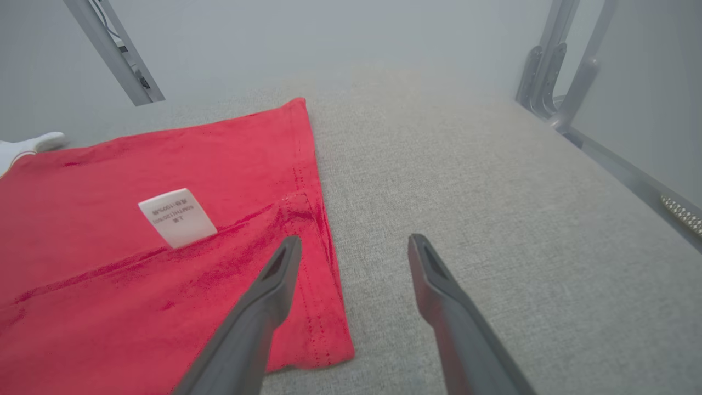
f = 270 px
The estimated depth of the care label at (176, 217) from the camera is 14.1 centimetres.
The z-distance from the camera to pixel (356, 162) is 20.7 centimetres.
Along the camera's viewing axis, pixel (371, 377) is 11.8 centimetres out.
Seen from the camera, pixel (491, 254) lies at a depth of 15.1 centimetres.
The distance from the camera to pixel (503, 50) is 67.7 centimetres.
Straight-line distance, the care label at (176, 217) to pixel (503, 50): 83.8 centimetres.
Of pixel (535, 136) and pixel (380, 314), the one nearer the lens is pixel (380, 314).
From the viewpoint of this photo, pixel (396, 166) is 20.2 centimetres away.
